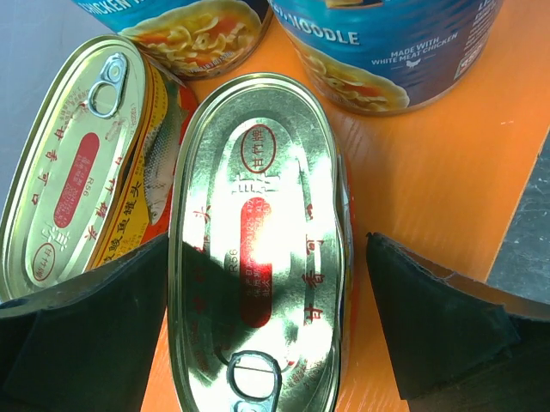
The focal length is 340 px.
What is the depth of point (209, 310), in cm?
12.6
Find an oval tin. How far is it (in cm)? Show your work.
Pixel: (256, 257)
Edge pixels: (170, 241), (343, 242)
Apparent size = sqrt((343 - 170)^2 + (242 - 241)^2) = 173 px
Real size: about 6.6 cm
Distance from the camera = focal length * real size / apparent size = 340 * 6.6 / 173 = 13.0 cm
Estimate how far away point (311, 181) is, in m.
0.12
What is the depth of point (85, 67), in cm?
16.7
